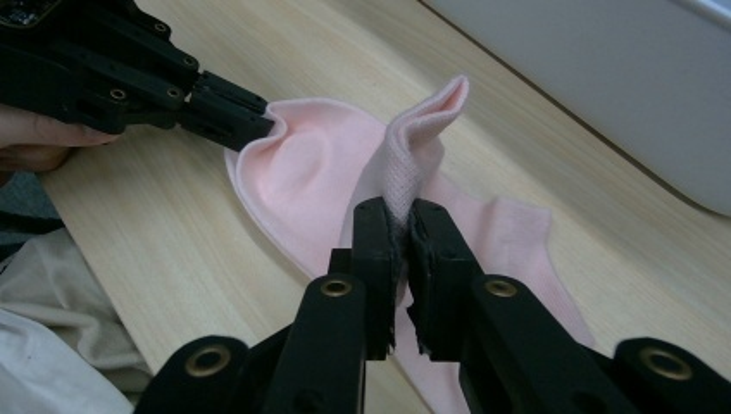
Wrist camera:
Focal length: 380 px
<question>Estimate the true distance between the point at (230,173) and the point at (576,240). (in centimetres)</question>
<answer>16.9 centimetres</answer>
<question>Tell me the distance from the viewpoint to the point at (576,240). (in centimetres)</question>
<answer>17.3 centimetres</answer>
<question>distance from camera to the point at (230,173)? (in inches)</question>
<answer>7.4 inches</answer>
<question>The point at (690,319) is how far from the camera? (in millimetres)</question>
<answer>156 millimetres</answer>
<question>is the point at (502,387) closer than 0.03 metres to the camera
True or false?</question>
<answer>false</answer>
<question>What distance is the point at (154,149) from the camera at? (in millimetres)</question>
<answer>212 millimetres</answer>
